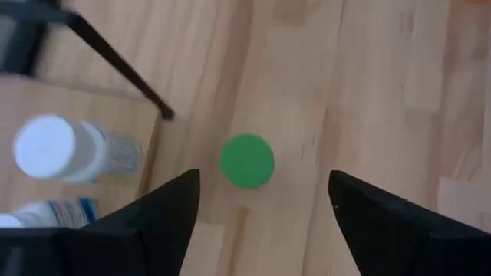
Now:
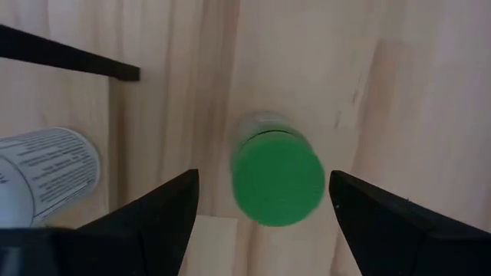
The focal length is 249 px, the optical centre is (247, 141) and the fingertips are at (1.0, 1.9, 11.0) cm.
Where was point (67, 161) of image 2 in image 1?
[127, 147]
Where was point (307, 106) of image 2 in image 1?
[281, 145]
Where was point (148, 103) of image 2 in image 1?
[174, 135]
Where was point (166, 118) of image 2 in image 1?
[184, 146]
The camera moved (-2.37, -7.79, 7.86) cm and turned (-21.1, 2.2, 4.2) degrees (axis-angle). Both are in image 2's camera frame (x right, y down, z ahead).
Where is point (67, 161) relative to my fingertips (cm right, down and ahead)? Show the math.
In image 1: (127, 147)
Lens distortion: small
Without the rotation = (127, 147) rotated by (21.1, -2.2, -4.2) degrees = (105, 61)
Shift in y = 61 - 161 = -100 px
Pixels from centre = 61 - 141 = -80 px
Depth = (focal length * move down - pixels from centre * move ahead) / shift = (249 * (-7.79) - (-80) * 7.86) / (-100) = (-1939.71 - (-628.8)) / (-100) = -1310.91 / (-100) = 13.1 cm
Right of the camera = (x - centre x) * depth / focal length = (67 - 247) * 13.1 / 249 = -9.5 cm
Down from the camera = (y - centre y) * depth / focal length = (161 - 141) * 13.1 / 249 = 1.1 cm
From the fingertips = (right, down, depth) - fingertips = (-9.5, 1.1, 13.1) - (1.0, 1.9, 11.0) = (-10.5, -0.8, 2.1) cm
Would closing now pinch that exact spot? no
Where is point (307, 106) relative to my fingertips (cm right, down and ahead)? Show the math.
In image 1: (281, 145)
Lens distortion: small
Without the rotation = (281, 145) rotated by (21.1, -2.2, -4.2) degrees = (270, 47)
Shift in y = 47 - 106 = -59 px
Pixels from centre = 47 - 141 = -94 px
Depth = (focal length * move down - pixels from centre * move ahead) / shift = (249 * (-7.79) - (-94) * 7.86) / (-59) = (-1939.71 - (-738.84)) / (-59) = -1200.87 / (-59) = 20.4 cm
Right of the camera = (x - centre x) * depth / focal length = (307 - 247) * 20.4 / 249 = 4.9 cm
Down from the camera = (y - centre y) * depth / focal length = (106 - 141) * 20.4 / 249 = -2.9 cm
From the fingertips = (right, down, depth) - fingertips = (4.9, -2.9, 20.4) - (1.0, 1.9, 11.0) = (3.9, -4.8, 9.4) cm
Would closing now pinch that exact spot? no
